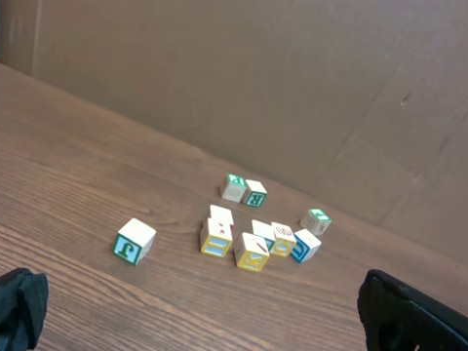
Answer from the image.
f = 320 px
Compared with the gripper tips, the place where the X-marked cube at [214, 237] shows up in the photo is higher.
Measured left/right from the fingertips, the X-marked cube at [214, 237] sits 27 mm right.
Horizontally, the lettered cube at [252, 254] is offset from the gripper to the right.
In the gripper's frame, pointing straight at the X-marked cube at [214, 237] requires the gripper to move down.
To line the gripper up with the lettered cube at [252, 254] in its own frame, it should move 70 mm right and 169 mm down.
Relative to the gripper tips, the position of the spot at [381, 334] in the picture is lower.
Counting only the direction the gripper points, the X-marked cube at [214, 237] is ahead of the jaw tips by 224 mm.
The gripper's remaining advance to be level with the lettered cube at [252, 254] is 218 mm.
